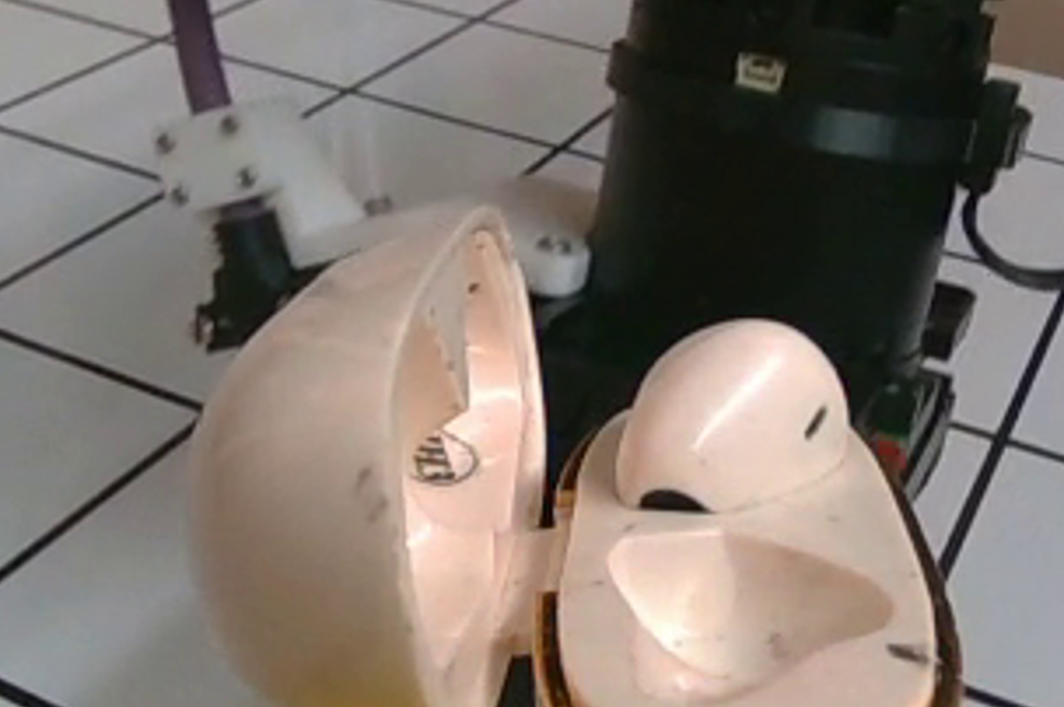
Q1. In this photo, which edge of the earbud at (x=736, y=421) faces toward the lid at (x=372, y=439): left or right?
(A) left
(B) right
A1. A

Q2. If the arm picks up objects in order from the right of the image to the left, which does it grab first, the lid or the earbud at (x=736, y=421)?
(A) the earbud
(B) the lid
A2. A

